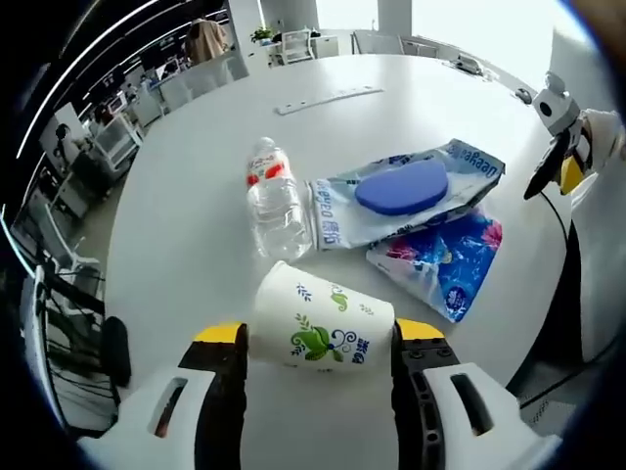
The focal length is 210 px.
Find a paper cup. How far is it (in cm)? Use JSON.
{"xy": [316, 323], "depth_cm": 10.2}
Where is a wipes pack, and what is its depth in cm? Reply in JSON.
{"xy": [344, 224], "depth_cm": 20.2}
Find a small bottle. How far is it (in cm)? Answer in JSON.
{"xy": [279, 222], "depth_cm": 18.5}
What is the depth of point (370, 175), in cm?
23.9
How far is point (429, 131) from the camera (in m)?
0.322
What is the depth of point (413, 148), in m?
0.293
